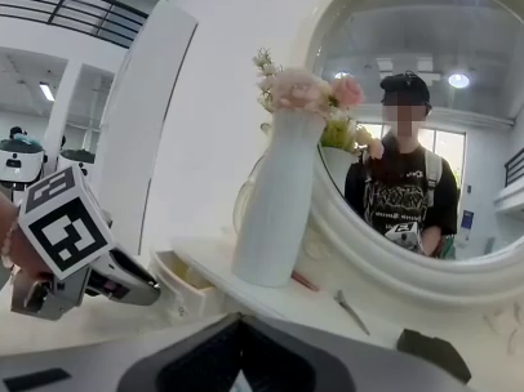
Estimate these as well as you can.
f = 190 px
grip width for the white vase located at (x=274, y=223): 2.9 inches.
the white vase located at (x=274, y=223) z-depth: 9.3 inches.
